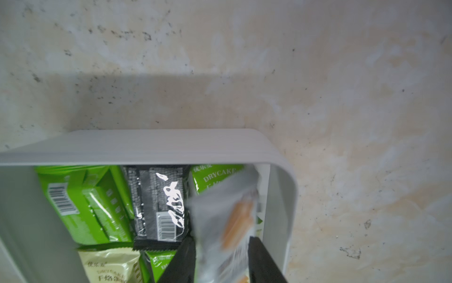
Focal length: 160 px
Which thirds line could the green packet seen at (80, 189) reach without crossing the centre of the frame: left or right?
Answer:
Left
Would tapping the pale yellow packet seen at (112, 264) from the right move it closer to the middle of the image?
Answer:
No
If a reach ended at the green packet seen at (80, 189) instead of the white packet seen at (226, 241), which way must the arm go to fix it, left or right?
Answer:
Right
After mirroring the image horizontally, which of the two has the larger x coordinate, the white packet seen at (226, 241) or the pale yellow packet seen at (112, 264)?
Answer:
The pale yellow packet
